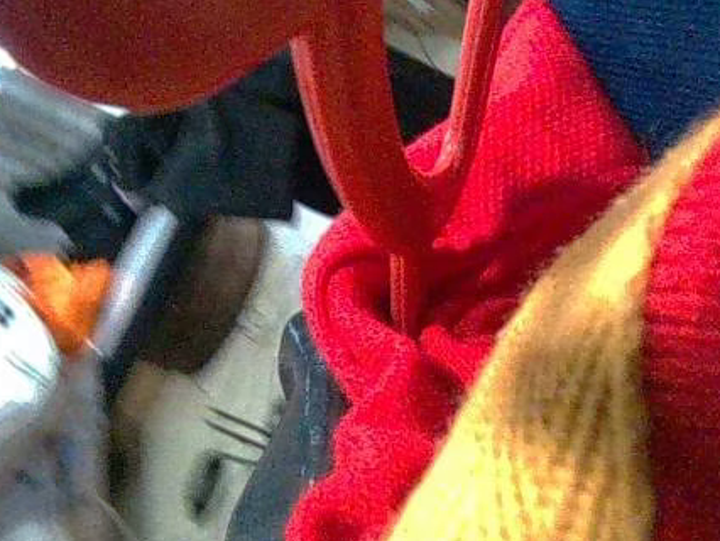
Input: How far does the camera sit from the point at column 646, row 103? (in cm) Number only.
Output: 9.0
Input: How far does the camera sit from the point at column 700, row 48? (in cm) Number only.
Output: 8.5
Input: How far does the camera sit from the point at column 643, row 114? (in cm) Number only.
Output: 9.1
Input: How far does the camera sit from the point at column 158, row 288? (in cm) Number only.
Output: 55.4
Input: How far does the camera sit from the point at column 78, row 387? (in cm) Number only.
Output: 51.9
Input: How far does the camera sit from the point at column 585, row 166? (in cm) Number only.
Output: 9.0
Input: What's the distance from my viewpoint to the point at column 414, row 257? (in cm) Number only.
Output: 7.4
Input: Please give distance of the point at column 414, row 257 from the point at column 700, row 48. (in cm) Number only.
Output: 4.6
